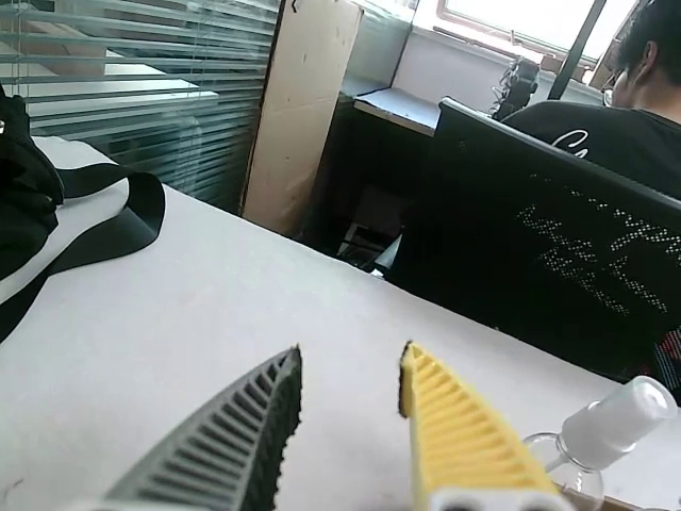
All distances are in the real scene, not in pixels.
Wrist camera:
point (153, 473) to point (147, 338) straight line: 0.30 meters
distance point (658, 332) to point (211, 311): 0.53 meters
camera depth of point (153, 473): 0.08 meters
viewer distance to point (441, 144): 0.59 meters
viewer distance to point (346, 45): 1.49 meters
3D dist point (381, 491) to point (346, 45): 1.43 meters
